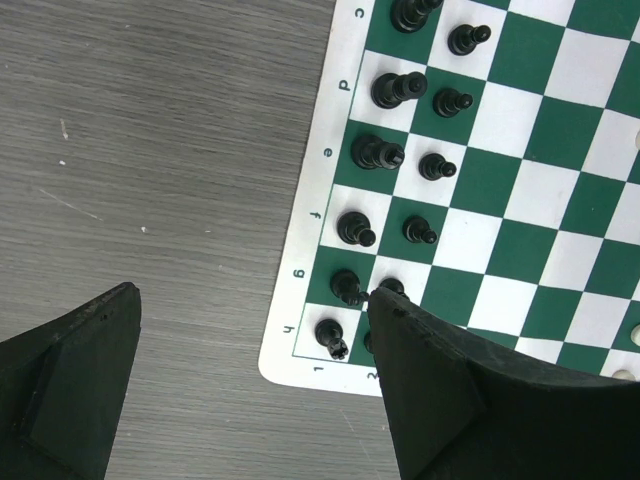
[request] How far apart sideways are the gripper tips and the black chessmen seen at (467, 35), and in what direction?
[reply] 4.4 in to the right, more or less.
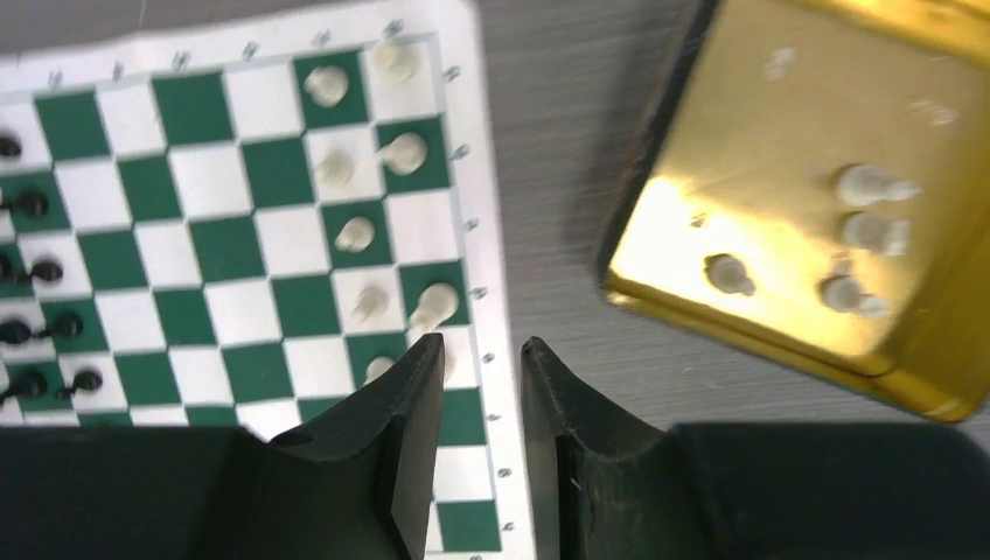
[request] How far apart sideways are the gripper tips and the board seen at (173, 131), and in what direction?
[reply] 6.4 in to the left, more or less.
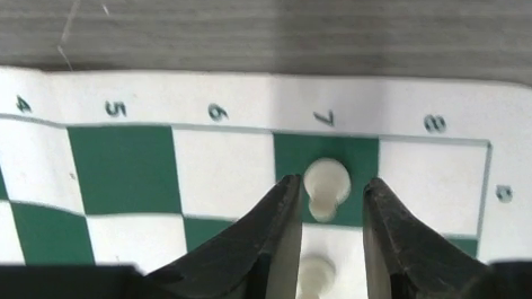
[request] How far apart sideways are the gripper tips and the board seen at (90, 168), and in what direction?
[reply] 3.6 in to the left, more or less.
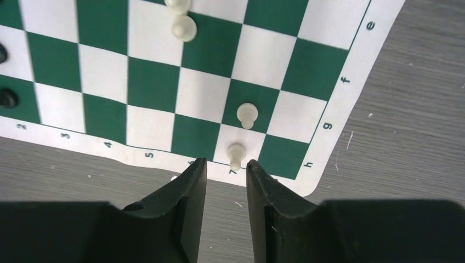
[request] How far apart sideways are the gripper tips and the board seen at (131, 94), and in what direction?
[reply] 2.8 in to the left, more or less.
